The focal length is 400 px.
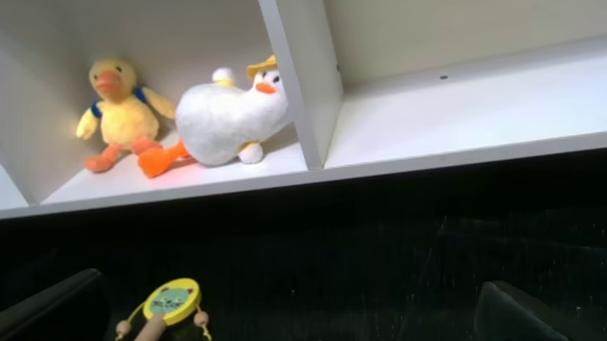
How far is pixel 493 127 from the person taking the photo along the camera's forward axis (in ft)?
0.879

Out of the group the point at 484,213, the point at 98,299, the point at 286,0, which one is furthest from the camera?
the point at 484,213

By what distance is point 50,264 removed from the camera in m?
0.438

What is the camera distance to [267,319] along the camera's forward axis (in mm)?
292

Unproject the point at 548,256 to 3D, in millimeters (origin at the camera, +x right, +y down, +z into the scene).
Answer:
(164, 58, 266)

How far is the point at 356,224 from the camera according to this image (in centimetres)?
34.6

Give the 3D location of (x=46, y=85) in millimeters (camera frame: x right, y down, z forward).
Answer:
(-253, -84, 382)

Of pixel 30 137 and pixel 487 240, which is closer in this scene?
pixel 487 240

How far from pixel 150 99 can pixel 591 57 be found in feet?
1.315

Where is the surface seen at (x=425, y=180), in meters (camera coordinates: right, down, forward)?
(0.112, 0.009, 0.365)

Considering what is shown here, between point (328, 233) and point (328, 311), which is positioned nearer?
point (328, 311)

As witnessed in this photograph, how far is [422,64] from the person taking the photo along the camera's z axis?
379mm

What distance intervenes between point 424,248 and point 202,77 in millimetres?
273

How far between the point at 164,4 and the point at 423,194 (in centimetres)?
30.3

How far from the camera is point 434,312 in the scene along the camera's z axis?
25.7 centimetres

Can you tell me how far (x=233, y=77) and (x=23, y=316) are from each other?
0.926 feet

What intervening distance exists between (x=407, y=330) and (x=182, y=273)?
20.7 cm

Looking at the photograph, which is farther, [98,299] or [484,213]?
[484,213]

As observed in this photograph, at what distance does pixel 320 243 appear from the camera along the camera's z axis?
0.340m

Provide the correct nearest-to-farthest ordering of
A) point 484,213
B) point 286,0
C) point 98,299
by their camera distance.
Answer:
1. point 98,299
2. point 286,0
3. point 484,213

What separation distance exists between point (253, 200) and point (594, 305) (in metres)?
0.297

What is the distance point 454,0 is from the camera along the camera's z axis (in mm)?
344

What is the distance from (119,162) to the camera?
0.399m
